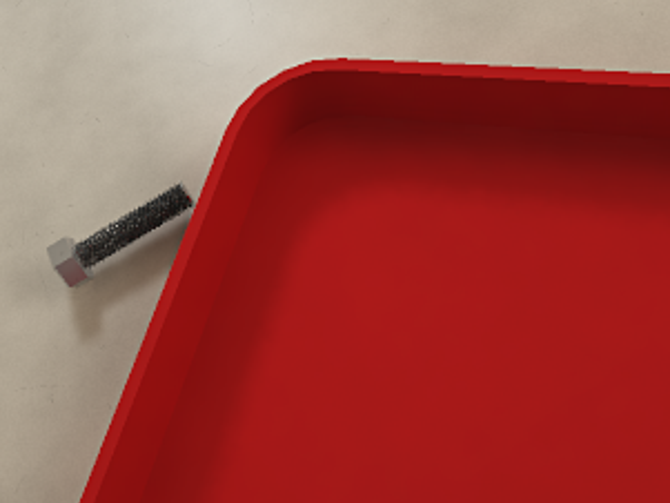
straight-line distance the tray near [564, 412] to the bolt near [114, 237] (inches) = 6.0
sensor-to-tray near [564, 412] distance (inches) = 9.1
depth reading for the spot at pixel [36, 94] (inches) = 13.6
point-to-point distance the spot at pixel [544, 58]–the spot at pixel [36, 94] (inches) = 7.6
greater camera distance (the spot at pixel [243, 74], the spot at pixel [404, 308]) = spot at pixel [243, 74]
